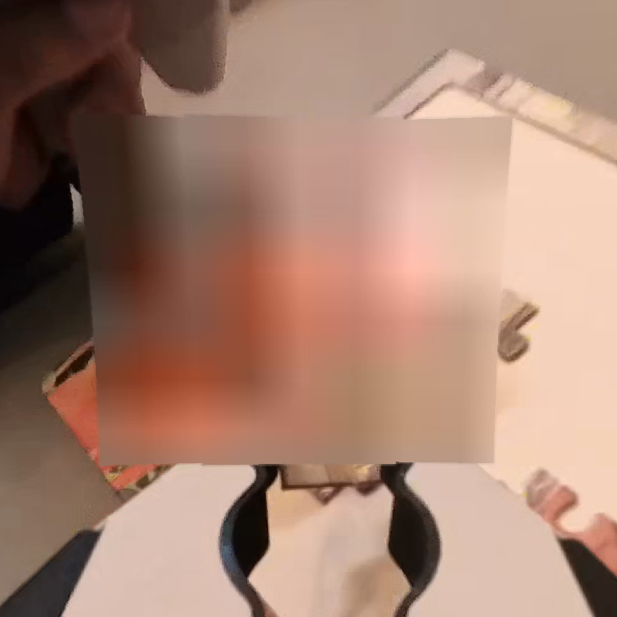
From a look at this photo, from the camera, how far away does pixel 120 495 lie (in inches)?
8.13

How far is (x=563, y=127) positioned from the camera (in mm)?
255

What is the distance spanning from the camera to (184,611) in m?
0.074

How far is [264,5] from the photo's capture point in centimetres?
36.4
